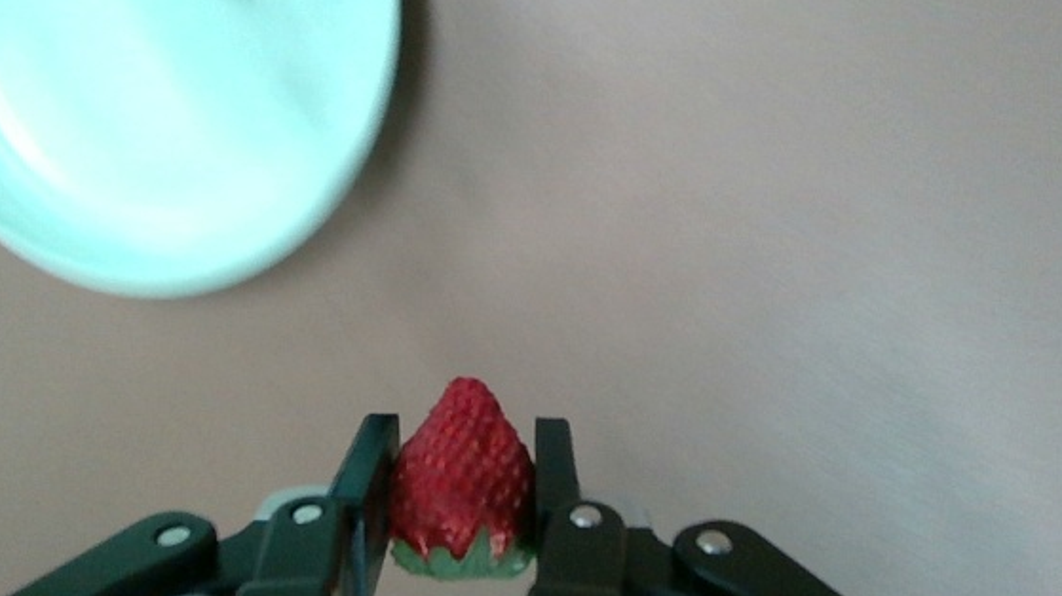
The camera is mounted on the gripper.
I need the length of the strawberry at x=458, y=477. Measure in centimetres. Around 3.9 centimeters long.
Is it the strawberry at x=458, y=477 or the pale green plate at x=10, y=223 that's farther from the camera? It would be the pale green plate.
Planning a pinch grasp on the strawberry at x=458, y=477: how wide is it, in centimetres? It's about 2.7 centimeters across.
